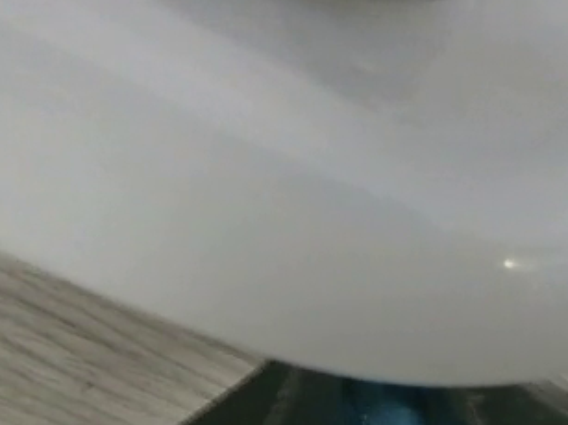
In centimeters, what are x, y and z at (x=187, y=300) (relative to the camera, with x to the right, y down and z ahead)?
(-0.5, 0.5, 3.8)

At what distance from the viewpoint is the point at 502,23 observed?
0.194ft

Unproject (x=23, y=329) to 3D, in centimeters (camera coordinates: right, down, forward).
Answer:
(-4.9, 2.2, 14.6)

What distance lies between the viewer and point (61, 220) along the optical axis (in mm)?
37

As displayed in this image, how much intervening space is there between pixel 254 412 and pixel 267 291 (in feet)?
0.188

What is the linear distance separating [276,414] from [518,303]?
5.6 centimetres

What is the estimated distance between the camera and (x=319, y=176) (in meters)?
0.040

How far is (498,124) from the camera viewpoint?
47 mm

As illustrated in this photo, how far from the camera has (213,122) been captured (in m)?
0.039

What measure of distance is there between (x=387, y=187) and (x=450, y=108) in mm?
11

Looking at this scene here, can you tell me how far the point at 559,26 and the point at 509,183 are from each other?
0.021 meters

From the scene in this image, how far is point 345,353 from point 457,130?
0.016 meters

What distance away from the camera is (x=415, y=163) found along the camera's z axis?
0.135 feet

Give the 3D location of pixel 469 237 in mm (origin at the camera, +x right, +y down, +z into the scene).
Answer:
(11, 1, 41)

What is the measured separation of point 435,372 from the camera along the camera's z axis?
1.65 inches

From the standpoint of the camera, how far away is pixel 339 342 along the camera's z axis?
0.133ft

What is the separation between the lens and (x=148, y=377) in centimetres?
15.1
